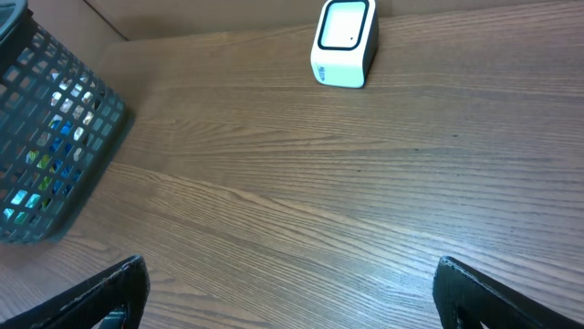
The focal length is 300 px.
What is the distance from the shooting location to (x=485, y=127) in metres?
0.388

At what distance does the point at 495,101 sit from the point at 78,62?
0.724 metres

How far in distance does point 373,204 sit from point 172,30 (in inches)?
29.49

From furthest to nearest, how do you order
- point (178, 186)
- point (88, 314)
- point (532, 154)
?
point (178, 186)
point (532, 154)
point (88, 314)

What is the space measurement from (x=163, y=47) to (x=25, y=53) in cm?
36.5

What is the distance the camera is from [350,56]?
45.1 centimetres

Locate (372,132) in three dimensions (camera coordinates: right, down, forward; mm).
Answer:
(127, -47, 450)

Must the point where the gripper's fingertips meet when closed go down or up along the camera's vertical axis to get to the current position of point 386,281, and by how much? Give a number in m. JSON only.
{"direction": "down", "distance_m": 0.108}

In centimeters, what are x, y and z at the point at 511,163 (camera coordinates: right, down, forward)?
(27.2, 0.0, 35.8)

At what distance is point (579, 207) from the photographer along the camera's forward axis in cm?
31.5

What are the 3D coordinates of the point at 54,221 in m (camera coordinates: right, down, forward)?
(-0.472, 0.117, 0.589)

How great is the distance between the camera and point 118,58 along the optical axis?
88.9 cm

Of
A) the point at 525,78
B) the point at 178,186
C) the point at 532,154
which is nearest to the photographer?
the point at 532,154

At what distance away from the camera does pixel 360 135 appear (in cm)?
45.4

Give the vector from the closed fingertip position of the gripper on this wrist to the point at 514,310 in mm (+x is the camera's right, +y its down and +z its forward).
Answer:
(48, -4, -33)

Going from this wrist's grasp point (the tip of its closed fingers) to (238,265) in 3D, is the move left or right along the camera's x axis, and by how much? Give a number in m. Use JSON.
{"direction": "left", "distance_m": 0.075}

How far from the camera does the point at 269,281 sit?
0.410 metres

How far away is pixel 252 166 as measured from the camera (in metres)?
0.509

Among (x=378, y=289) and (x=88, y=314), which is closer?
(x=88, y=314)

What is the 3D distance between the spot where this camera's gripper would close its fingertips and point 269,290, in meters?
0.341

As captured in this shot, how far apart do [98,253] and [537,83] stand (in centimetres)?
76.7

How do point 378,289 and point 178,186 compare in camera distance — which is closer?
point 378,289

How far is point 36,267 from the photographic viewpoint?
0.611 m

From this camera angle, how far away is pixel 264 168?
1.631 ft

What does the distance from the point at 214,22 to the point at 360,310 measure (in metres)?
0.702

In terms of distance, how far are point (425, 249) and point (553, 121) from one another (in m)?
0.224

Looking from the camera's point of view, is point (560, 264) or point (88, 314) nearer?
point (88, 314)
